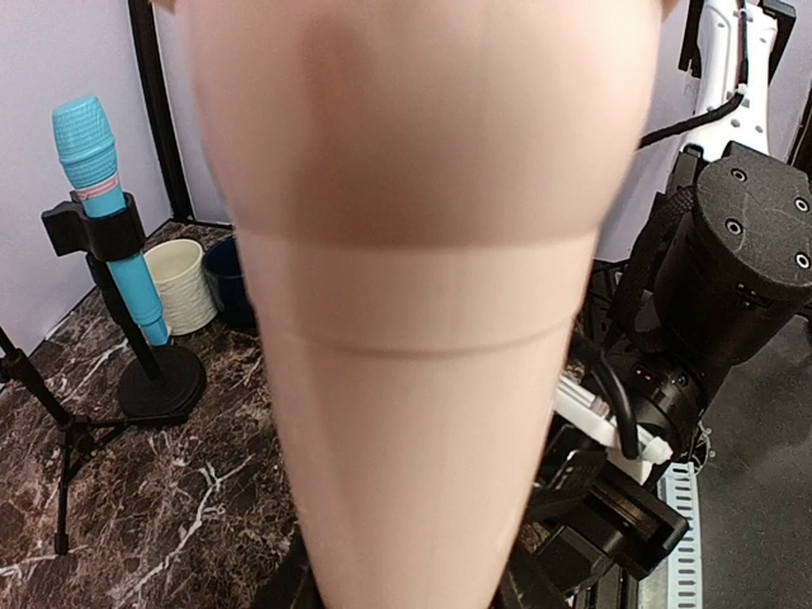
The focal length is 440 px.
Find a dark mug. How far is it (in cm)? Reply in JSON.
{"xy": [221, 260], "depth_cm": 50.3}
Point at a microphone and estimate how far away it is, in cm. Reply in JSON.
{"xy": [85, 142], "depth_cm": 23.1}
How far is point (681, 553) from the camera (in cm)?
29.1
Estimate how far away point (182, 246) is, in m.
0.51
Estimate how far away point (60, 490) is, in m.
0.30
